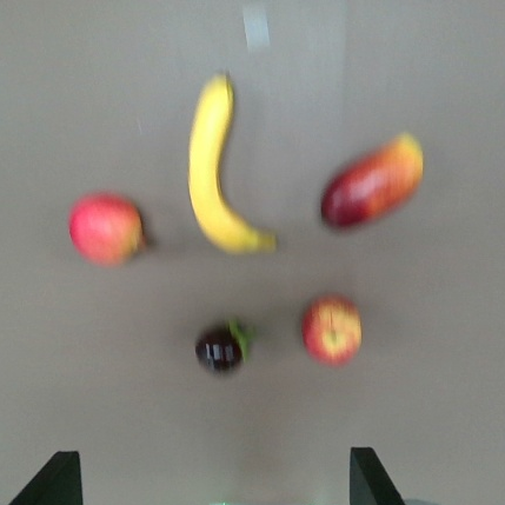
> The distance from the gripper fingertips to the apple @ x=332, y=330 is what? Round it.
36cm.
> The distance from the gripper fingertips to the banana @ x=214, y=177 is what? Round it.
38cm.
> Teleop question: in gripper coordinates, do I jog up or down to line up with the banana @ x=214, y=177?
Up.
